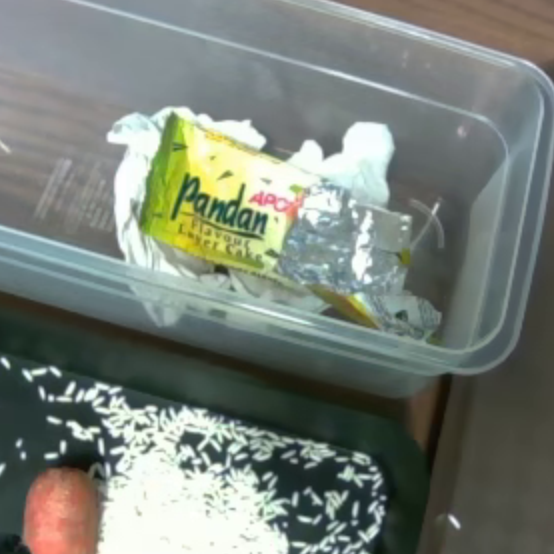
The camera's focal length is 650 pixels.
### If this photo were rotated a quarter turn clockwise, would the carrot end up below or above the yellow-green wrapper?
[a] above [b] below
[a] above

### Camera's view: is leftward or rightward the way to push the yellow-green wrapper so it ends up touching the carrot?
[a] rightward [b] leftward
[b] leftward

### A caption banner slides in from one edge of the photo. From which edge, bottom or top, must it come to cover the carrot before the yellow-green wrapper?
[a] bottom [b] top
[a] bottom

